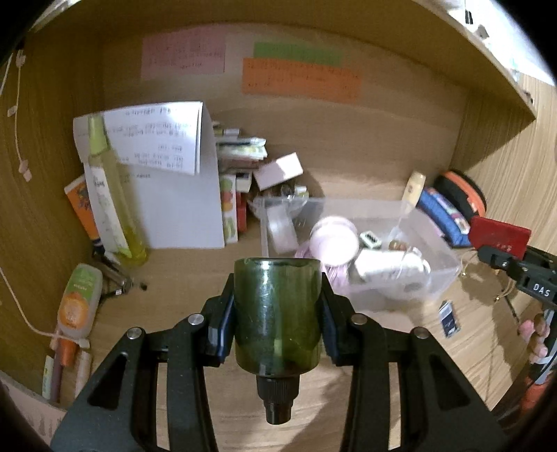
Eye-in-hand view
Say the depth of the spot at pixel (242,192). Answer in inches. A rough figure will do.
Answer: Depth: 12 in.
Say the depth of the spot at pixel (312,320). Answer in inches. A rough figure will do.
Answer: Depth: 3 in.
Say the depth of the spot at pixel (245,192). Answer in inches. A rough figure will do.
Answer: Depth: 12 in.
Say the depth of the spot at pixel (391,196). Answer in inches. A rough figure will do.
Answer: Depth: 18 in.
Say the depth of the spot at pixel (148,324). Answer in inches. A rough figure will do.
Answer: Depth: 8 in.
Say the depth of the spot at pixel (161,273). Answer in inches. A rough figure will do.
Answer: Depth: 10 in.
